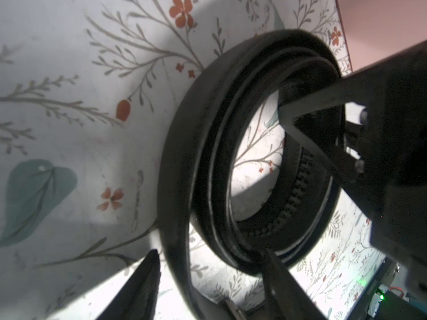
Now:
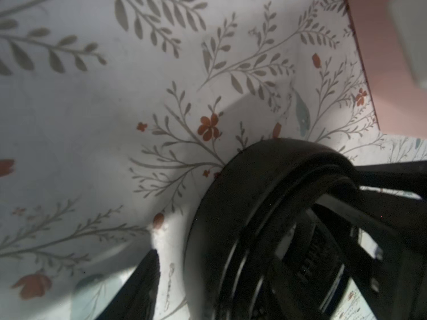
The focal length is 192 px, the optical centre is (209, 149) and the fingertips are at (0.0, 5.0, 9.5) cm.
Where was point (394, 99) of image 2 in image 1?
[366, 38]
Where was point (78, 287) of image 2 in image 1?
[16, 171]
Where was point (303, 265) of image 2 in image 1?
[291, 196]
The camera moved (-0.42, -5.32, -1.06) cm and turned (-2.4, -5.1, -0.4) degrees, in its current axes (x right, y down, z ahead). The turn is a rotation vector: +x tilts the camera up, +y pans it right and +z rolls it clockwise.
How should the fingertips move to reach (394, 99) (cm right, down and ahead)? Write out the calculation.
Same point in image 1: (366, 38)
Lens distortion: small
Without the rotation = (366, 38) rotated by (2.4, 5.1, 0.4) degrees = (403, 18)
Shift in y = 18 - 99 = -81 px
Pixels from centre = 18 - 149 = -131 px
Depth = (focal length · move down - pixels from centre · move ahead) / shift = (192 · (-5.32) - (-131) · (-1.06)) / (-81) = (-1021.44 - 138.86) / (-81) = -1160.3 / (-81) = 14.3 cm
Right of the camera ≈ 13.8 cm
Down from the camera ≈ -3.5 cm
Offset = (right, down, depth) - fingertips = (13.8, -3.5, 14.3) - (0.0, 5.0, 9.5) = (13.8, -8.5, 4.8) cm
Is that point where the fingertips would close? no
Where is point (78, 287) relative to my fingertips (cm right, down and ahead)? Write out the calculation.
Same point in image 1: (16, 171)
Lens distortion: small
Without the rotation = (16, 171) rotated by (2.4, 5.1, 0.4) degrees = (48, 160)
Shift in y = 160 - 287 = -127 px
Pixels from centre = 160 - 149 = 11 px
Depth = (focal length · move down - pixels from centre · move ahead) / shift = (192 · (-5.32) - 11 · (-1.06)) / (-127) = (-1021.44 - (-11.66)) / (-127) = -1009.78 / (-127) = 8.0 cm
Right of the camera ≈ -5.5 cm
Down from the camera ≈ 5.3 cm
Offset = (right, down, depth) - fingertips = (-5.5, 5.3, 8.0) - (0.0, 5.0, 9.5) = (-5.5, 0.3, -1.5) cm
Is that point where the fingertips would close? no
